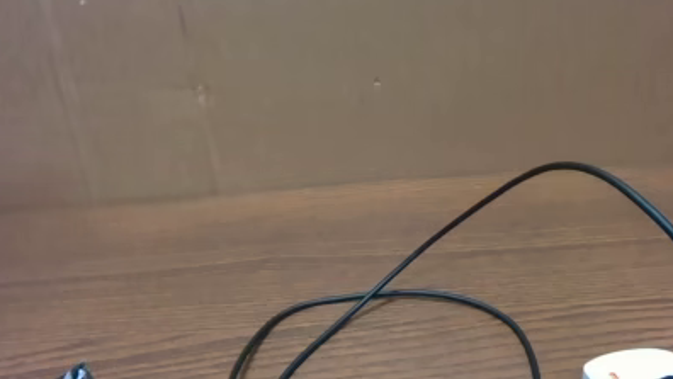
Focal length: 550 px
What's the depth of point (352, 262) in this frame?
Close to 19.0 inches.
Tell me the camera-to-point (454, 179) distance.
Around 24.3 inches.
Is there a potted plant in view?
No, there is no potted plant in view.
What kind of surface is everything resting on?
Everything is resting on a brown surface with a wood-grain pattern.
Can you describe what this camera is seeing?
A dark cable loops and crosses over itself on a wood-grain surface, with a plain brownish wall or panel behind it. A white object with rounded edges is partly visible at the bottom right, and a small dark and light blue item peeks in at the bottom left.
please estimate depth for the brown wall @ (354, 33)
Looks like 22.7 inches.
